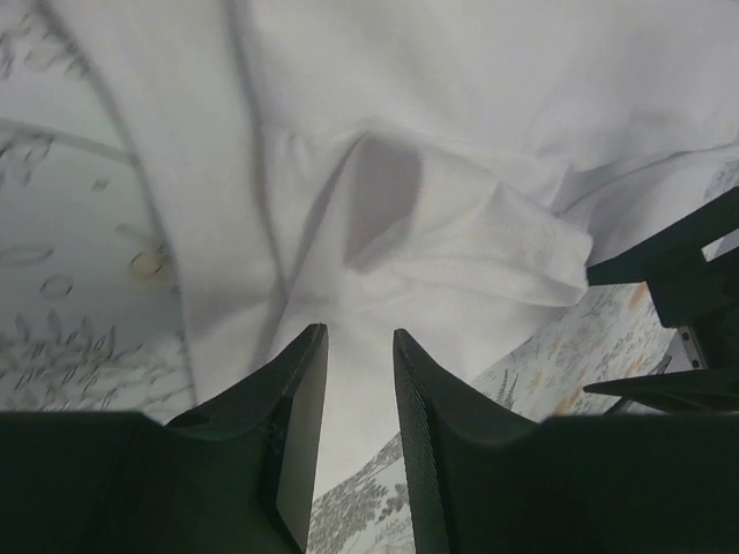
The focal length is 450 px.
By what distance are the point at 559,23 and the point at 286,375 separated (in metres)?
0.21

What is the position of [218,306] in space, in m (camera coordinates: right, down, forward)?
(-0.047, 0.008, 0.150)

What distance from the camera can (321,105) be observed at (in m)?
0.14

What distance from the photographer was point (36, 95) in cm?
9.7

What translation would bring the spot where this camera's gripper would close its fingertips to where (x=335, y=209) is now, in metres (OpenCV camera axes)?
(-0.007, -0.043, 0.010)

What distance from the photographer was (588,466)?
3.1cm

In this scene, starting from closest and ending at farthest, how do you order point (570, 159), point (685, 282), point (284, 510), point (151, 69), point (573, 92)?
point (284, 510)
point (151, 69)
point (573, 92)
point (570, 159)
point (685, 282)

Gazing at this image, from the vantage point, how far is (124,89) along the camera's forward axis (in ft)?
0.35

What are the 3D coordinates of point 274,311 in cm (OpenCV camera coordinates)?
(-3.2, 1.1, 16.7)

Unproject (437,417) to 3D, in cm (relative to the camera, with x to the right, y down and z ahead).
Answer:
(1.3, 2.3, 7.6)

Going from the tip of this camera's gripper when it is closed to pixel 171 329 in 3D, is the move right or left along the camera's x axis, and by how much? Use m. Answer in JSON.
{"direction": "left", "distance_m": 0.058}

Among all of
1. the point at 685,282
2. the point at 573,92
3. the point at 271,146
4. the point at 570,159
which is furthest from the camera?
the point at 685,282

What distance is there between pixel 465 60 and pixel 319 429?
14.8 cm

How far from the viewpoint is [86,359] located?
12.8 cm

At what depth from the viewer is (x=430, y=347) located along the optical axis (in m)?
0.24

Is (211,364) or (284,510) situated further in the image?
(211,364)

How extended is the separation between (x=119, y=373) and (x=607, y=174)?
32.2 centimetres

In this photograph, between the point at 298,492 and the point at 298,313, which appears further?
the point at 298,313

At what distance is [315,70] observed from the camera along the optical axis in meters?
0.14

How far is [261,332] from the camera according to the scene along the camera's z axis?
0.17 m

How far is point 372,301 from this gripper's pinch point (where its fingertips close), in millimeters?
42

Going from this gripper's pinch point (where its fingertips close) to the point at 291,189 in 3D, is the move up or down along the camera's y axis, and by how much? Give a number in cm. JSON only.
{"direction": "up", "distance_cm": 4.8}

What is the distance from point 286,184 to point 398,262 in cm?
5.7

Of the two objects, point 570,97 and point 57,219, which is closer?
point 57,219

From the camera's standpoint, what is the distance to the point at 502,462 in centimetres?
4.2

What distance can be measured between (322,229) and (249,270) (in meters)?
0.03

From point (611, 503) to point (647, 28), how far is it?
325mm
